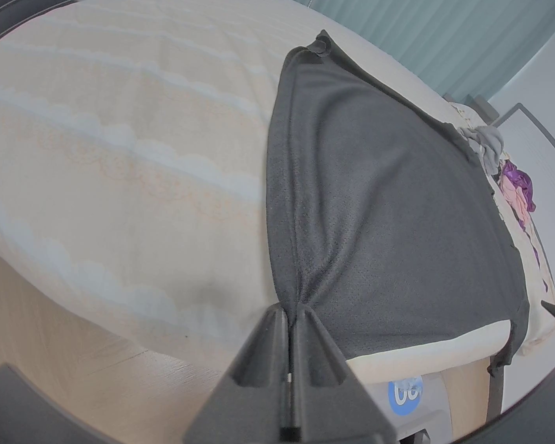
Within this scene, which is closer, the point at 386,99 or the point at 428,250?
the point at 428,250

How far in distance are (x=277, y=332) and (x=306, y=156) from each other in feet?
0.38

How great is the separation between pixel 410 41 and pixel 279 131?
176.2 cm

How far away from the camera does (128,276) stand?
0.272 feet

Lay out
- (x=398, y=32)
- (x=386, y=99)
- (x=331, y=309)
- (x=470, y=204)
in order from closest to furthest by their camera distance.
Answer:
(x=331, y=309) < (x=470, y=204) < (x=386, y=99) < (x=398, y=32)

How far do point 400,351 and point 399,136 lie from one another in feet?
0.80

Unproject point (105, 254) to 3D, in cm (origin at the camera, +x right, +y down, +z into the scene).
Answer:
(-8.2, 1.7, 8.1)

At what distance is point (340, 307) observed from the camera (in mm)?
109

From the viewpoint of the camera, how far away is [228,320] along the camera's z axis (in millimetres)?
93

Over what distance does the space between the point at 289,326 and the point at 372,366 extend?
0.258ft

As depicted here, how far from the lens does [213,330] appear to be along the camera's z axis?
9.1cm

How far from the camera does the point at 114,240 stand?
0.276 ft

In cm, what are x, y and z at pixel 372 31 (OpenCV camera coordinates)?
(66.1, -134.2, 98.7)

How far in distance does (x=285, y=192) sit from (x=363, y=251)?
0.07 metres

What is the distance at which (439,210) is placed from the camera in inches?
7.43

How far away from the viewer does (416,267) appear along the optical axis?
0.14 metres

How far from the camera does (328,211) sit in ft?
0.43

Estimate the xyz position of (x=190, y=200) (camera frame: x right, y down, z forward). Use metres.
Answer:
(-0.047, -0.011, 0.105)

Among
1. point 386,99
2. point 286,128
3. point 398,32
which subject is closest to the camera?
point 286,128

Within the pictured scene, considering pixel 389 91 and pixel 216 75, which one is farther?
pixel 389 91

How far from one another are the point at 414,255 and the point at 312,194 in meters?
0.10

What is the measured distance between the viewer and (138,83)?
12.0cm

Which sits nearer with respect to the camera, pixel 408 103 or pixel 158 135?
pixel 158 135
